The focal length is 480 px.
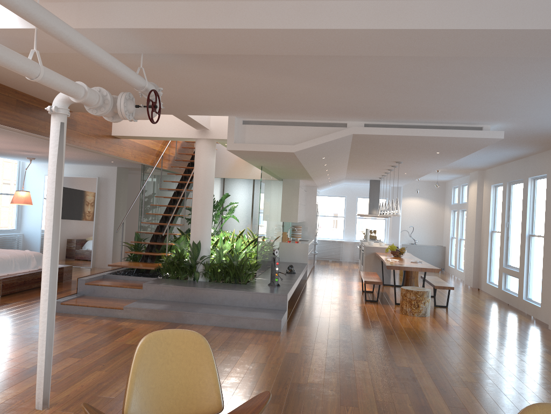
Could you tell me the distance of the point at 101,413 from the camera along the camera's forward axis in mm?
2387

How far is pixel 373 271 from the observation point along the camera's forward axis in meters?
10.9

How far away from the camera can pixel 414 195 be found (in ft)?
49.3

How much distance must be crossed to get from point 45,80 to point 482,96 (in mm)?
3802

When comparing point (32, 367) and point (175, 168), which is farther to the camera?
point (175, 168)

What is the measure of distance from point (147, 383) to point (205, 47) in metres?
2.24

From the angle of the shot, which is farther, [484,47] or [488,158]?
[488,158]

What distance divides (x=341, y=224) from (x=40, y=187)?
913 centimetres

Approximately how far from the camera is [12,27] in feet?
10.5

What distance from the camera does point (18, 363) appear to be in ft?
14.2

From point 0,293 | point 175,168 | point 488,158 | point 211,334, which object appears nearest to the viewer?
point 211,334

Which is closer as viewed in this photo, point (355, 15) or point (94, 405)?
point (355, 15)

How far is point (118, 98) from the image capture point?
11.9 ft

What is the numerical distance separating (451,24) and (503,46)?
478 mm

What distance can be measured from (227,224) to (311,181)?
2.31 meters

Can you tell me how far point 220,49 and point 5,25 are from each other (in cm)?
144

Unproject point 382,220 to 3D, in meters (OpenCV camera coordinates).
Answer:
(3.54, 0.45, 15.76)

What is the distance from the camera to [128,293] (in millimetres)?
6878

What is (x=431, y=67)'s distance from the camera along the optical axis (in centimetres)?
379

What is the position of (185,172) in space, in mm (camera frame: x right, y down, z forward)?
(-1903, -726, 10133)

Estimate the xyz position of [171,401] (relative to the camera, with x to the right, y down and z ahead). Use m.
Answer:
(-0.59, 1.11, 2.72)

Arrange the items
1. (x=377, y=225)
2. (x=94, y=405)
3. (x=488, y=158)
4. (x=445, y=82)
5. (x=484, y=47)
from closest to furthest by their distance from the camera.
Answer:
1. (x=484, y=47)
2. (x=94, y=405)
3. (x=445, y=82)
4. (x=488, y=158)
5. (x=377, y=225)

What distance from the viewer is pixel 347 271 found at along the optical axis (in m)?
12.8
